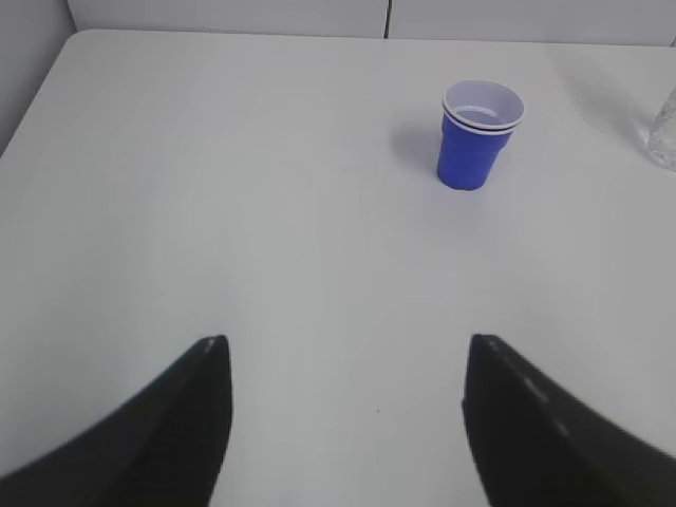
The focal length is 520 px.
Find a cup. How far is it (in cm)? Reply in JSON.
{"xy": [484, 111], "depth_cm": 50.7}
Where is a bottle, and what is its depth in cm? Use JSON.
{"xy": [662, 132], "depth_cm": 55.2}
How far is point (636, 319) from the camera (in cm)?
42.4
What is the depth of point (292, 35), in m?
0.692
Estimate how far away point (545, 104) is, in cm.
61.0
